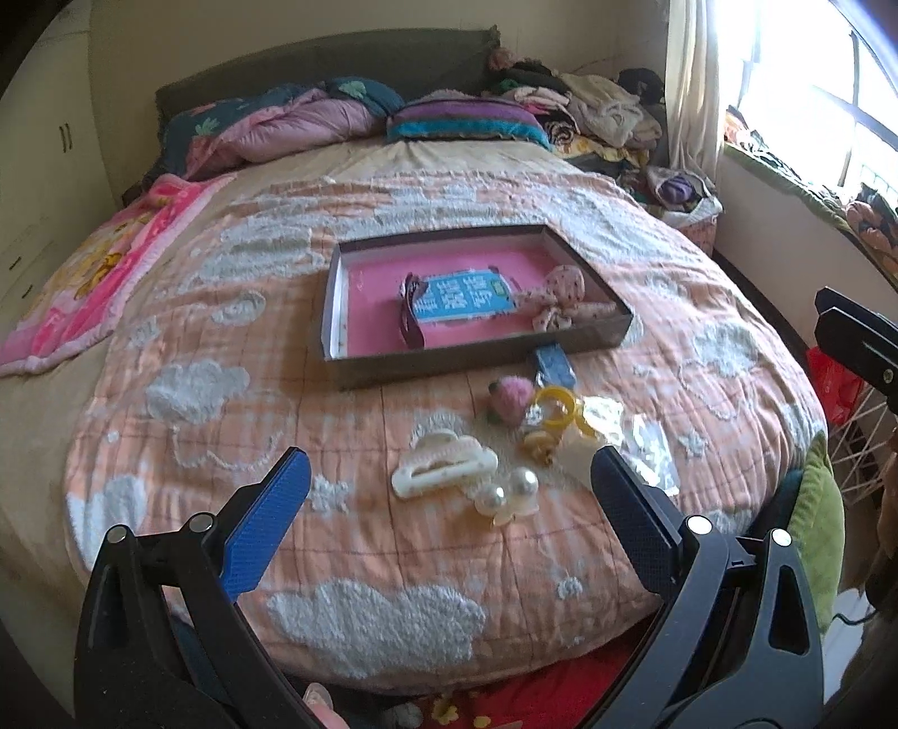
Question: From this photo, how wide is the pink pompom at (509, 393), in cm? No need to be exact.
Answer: 3 centimeters.

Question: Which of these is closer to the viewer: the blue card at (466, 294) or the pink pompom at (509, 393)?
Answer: The pink pompom.

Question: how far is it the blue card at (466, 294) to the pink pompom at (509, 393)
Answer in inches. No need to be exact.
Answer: 6 inches.

